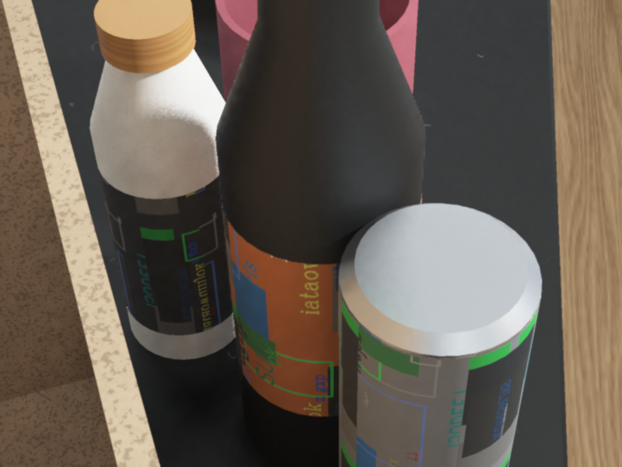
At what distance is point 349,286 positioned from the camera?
30.5 centimetres

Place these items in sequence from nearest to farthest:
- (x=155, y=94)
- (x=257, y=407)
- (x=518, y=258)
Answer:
(x=518, y=258), (x=155, y=94), (x=257, y=407)

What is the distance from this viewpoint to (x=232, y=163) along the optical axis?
324mm

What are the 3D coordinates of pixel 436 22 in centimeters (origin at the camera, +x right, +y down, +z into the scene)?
(6.4, -10.7, 59.8)

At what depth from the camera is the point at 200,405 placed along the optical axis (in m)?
0.440

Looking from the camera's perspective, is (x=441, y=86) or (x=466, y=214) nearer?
(x=466, y=214)

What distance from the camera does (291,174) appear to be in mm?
313

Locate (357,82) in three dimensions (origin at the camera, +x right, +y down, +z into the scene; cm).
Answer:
(1.2, -3.9, 30.3)

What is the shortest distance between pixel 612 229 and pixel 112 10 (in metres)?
1.438

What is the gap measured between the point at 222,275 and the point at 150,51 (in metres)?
0.104

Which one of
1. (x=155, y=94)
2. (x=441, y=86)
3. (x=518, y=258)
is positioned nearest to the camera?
(x=518, y=258)

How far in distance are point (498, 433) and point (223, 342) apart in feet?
0.508

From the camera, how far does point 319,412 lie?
386mm

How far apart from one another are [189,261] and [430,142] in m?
0.163

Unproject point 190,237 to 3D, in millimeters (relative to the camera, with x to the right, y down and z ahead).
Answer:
(-42, 1, 407)

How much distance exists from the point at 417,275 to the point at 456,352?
2.4 cm

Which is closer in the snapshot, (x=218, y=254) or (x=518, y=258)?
(x=518, y=258)

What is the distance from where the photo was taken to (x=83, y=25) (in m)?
0.601

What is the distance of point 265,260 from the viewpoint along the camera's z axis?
13.35 inches

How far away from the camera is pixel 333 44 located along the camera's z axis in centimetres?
29.5

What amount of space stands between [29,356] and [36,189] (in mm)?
81

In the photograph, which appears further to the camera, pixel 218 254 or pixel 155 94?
pixel 218 254

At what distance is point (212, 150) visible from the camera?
38.8 cm
